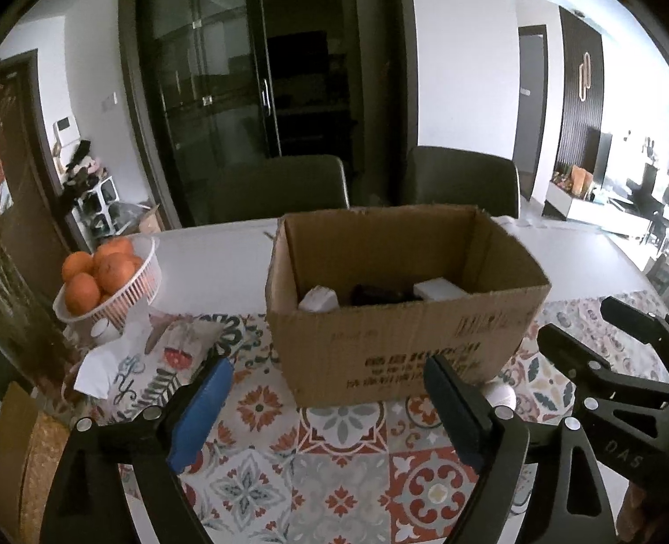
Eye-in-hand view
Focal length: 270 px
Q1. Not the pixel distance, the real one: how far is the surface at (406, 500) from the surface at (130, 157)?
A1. 75.3 in

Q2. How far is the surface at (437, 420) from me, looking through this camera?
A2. 9.4 in

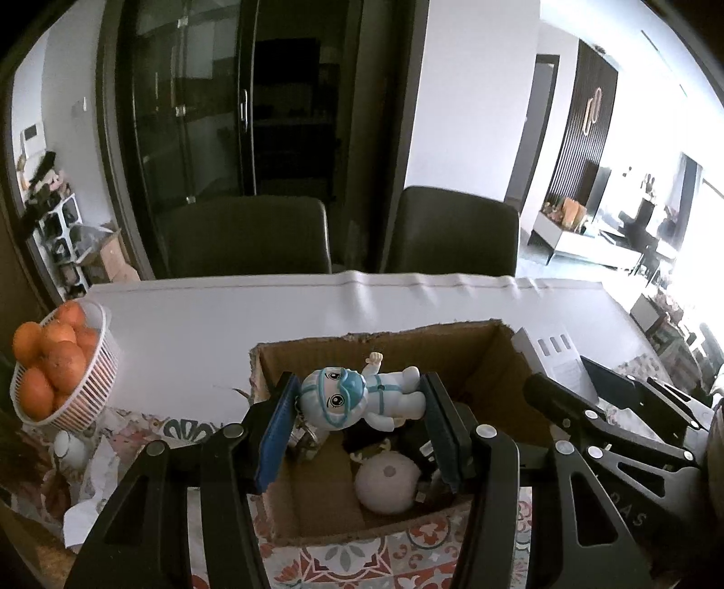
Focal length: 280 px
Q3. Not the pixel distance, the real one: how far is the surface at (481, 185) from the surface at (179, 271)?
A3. 55.1 in

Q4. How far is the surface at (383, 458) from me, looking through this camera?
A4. 10.1 in

